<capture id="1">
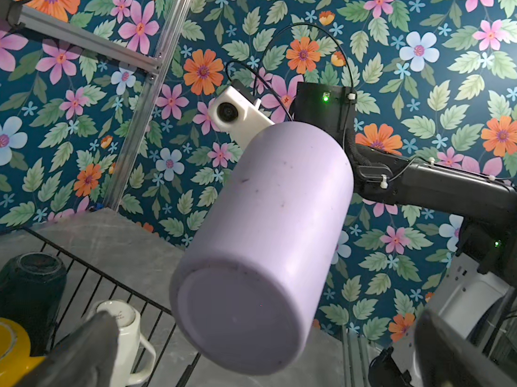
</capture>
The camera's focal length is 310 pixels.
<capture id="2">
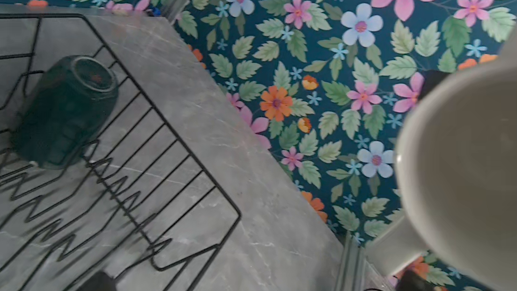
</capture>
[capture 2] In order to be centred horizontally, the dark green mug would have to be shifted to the right.
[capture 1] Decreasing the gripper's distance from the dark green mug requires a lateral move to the left.
